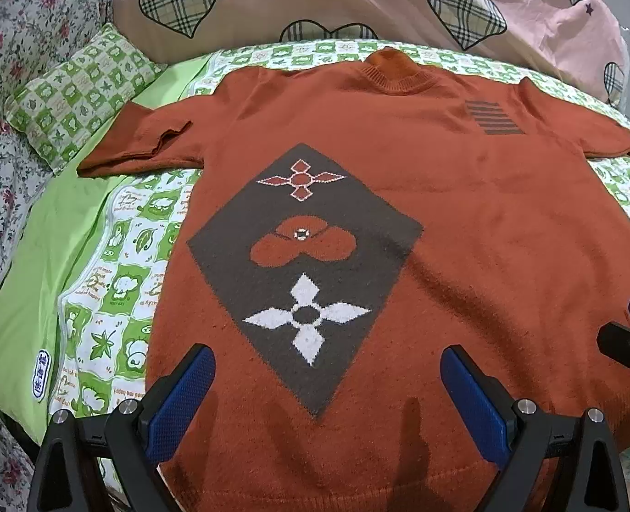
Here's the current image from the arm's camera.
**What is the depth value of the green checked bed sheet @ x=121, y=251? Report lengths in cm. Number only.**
21.3

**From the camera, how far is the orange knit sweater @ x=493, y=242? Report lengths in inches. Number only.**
7.2

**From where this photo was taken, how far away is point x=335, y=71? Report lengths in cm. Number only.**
35.6

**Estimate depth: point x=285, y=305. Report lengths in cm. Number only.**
16.7

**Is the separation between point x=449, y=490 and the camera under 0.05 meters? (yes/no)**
No.

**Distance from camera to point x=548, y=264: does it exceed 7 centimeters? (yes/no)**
Yes.

